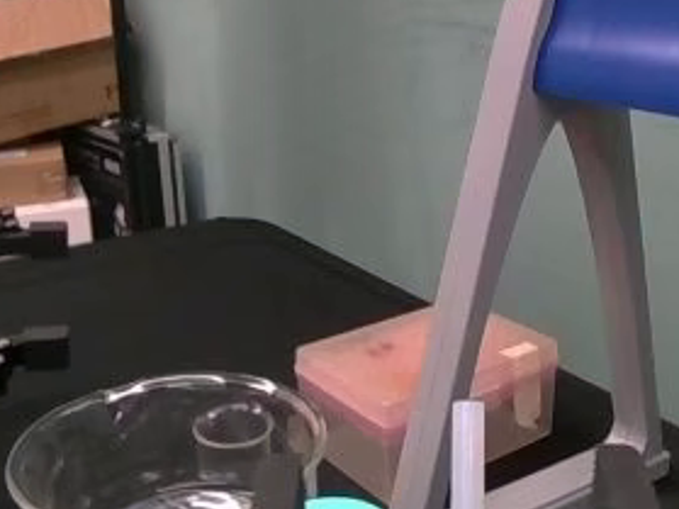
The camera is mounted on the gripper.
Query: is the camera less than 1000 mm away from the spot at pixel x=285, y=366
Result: Yes
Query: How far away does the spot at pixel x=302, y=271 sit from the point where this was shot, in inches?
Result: About 30.4 in
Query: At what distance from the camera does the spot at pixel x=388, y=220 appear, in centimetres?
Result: About 126.6 cm
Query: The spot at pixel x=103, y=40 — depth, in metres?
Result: About 1.852 m
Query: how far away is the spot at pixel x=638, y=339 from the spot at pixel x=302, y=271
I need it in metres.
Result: About 0.366 m
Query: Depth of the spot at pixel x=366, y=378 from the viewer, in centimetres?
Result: About 47.9 cm
